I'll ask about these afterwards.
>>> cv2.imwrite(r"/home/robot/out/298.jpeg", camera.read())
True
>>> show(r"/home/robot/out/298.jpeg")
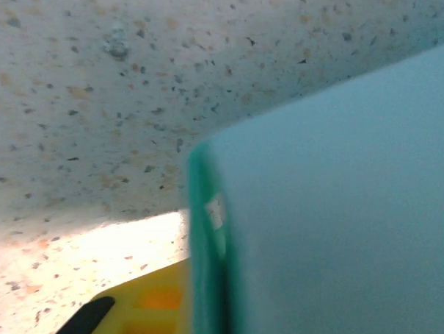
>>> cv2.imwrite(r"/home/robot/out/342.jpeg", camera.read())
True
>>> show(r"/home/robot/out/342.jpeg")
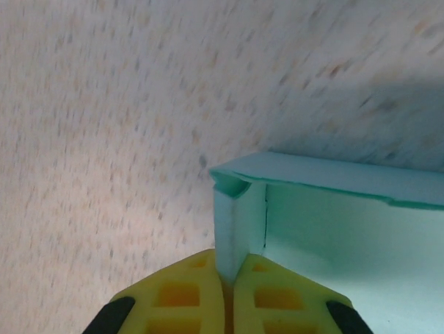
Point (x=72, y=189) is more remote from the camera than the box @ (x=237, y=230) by 4.1 in.
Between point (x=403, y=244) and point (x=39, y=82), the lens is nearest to point (x=403, y=244).
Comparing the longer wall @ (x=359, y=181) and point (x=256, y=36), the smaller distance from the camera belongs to the longer wall @ (x=359, y=181).
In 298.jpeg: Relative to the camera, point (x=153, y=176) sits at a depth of 4.1 in.
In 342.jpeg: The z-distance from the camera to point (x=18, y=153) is 8.4 in.
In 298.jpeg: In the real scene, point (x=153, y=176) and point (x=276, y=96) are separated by 2.1 in, point to point.
